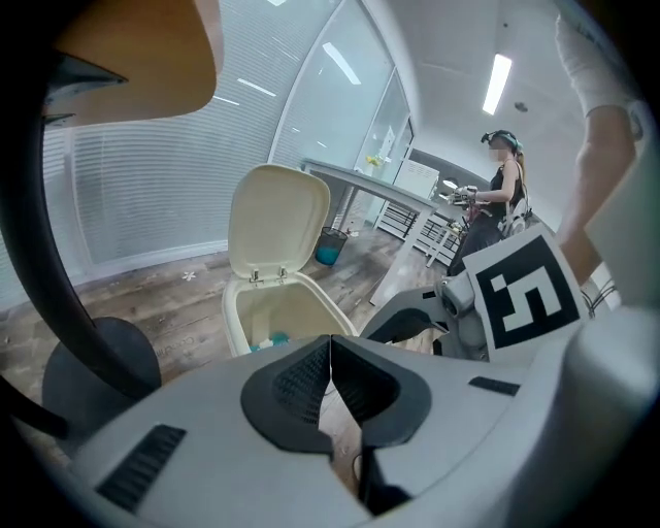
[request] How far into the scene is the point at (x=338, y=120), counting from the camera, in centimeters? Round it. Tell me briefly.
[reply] Looks like 110 centimetres.
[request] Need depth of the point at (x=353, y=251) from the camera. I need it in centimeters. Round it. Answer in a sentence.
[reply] Its depth is about 183 centimetres.
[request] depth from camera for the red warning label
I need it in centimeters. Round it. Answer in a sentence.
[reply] I don't see a red warning label.
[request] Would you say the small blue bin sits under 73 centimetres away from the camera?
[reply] nope
